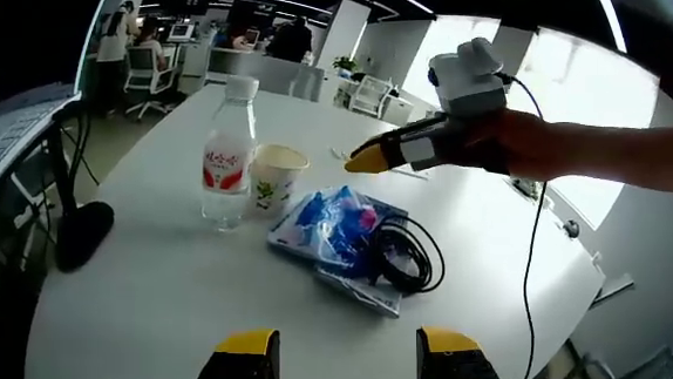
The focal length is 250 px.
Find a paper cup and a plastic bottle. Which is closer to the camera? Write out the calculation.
Paper cup: pixel (277, 167), depth ≈ 26.9 cm
Plastic bottle: pixel (230, 143), depth ≈ 20.3 cm
Comparison: 20.3 < 26.9
Closer: plastic bottle
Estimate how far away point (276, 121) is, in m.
0.634
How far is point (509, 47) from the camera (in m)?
2.098
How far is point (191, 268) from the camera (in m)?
0.215
